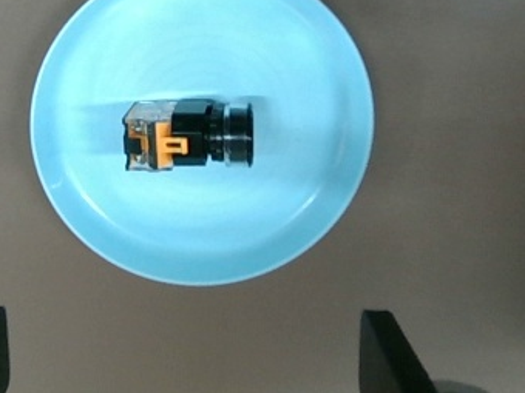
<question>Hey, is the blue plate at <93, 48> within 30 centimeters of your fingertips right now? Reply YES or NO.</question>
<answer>YES</answer>
